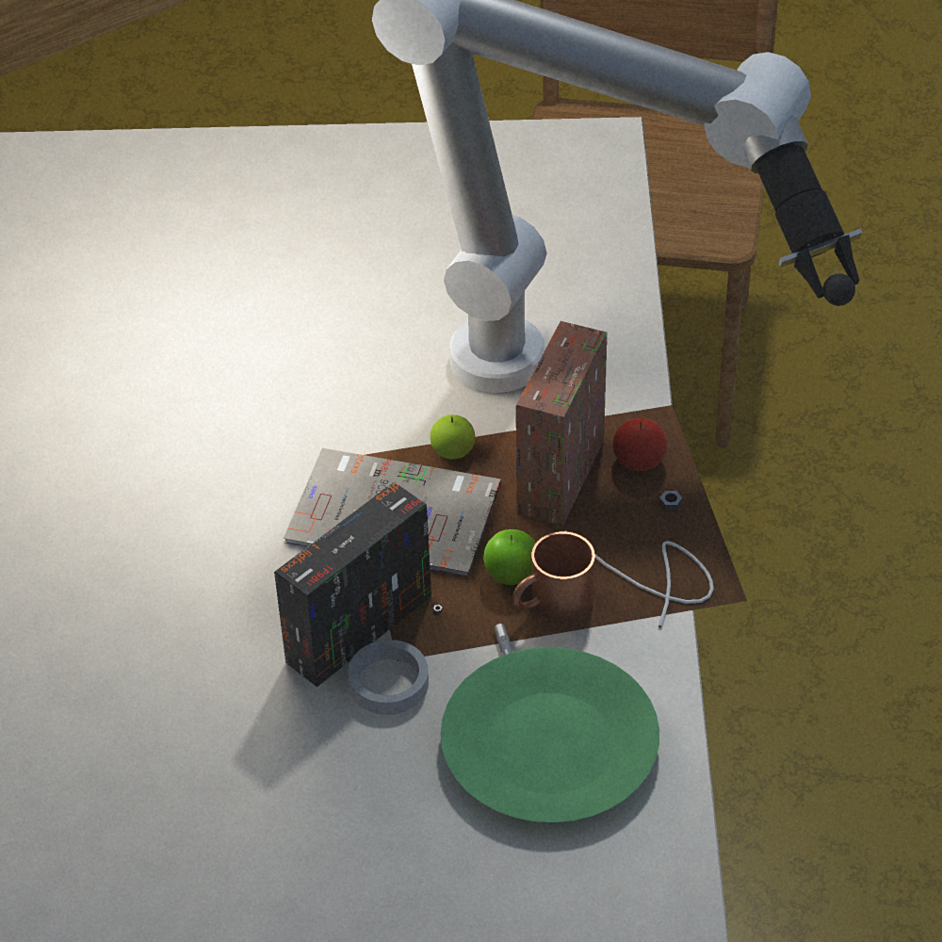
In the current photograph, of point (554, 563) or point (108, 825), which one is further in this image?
point (554, 563)

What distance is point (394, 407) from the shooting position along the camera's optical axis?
312.8cm

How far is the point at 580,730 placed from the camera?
2.732 metres

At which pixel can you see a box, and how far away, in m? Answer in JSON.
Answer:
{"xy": [560, 422], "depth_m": 2.832}

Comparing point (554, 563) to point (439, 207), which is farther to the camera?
point (439, 207)

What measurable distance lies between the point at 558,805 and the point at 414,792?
6.71 inches

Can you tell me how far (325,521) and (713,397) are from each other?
151.5cm

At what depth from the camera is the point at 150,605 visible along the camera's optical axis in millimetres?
2889

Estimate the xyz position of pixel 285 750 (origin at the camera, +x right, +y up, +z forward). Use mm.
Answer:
(-221, -334, 2725)

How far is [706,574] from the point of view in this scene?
2.899 metres

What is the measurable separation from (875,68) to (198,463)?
250.2 centimetres

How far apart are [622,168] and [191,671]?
1.132 metres

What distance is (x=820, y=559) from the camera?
13.237 ft

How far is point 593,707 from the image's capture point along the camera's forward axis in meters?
2.755

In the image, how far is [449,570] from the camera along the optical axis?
114.70 inches

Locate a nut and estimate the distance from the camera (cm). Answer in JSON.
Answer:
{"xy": [671, 505], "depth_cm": 297.2}

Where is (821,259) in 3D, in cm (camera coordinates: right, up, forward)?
(70.8, 42.6, 459.3)

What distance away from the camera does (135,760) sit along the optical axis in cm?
271.9

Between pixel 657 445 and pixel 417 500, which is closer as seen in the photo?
pixel 417 500
